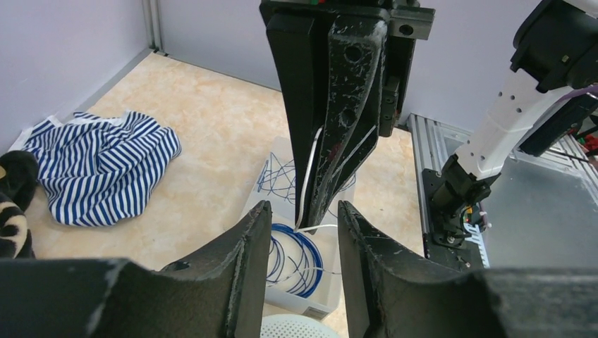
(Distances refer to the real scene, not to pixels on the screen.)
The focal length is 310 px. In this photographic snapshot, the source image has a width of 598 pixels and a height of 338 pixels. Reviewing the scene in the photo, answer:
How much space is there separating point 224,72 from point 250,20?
146 mm

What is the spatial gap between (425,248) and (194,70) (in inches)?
26.42

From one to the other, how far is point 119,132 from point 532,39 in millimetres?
628

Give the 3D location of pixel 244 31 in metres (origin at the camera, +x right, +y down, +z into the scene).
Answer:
(-0.151, -0.349, 0.769)

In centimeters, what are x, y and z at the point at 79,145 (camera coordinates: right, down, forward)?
(-36.8, -3.9, 49.4)

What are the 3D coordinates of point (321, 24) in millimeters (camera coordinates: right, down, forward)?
(8, -65, 135)

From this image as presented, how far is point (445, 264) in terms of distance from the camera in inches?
22.02

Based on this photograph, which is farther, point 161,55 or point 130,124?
point 161,55

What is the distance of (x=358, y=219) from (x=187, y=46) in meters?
0.863

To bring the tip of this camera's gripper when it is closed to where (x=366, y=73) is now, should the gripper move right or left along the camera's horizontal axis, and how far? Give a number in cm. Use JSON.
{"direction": "right", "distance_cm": 2.7}

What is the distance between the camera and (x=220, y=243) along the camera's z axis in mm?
91

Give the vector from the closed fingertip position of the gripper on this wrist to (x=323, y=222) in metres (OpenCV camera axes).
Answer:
(0.035, 0.079, 0.406)

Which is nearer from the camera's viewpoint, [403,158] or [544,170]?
[403,158]

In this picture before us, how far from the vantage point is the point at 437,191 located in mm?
634

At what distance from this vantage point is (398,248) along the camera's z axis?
88 millimetres

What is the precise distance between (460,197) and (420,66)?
35.9 centimetres

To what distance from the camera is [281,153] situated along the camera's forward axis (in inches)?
25.18

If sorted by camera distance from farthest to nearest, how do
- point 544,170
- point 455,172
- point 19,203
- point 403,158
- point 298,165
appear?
point 544,170 > point 403,158 > point 455,172 > point 19,203 > point 298,165

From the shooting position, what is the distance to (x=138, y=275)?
1.47 inches

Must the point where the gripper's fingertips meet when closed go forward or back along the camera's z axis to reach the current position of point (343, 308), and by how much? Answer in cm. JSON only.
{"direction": "forward", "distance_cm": 31.9}

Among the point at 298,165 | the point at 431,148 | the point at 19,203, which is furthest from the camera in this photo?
the point at 431,148

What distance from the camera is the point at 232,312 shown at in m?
0.070

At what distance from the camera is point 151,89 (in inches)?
26.77

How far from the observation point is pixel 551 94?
0.391m

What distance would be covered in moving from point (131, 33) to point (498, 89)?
3.010ft

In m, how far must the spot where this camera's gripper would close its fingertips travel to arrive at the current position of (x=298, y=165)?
0.035
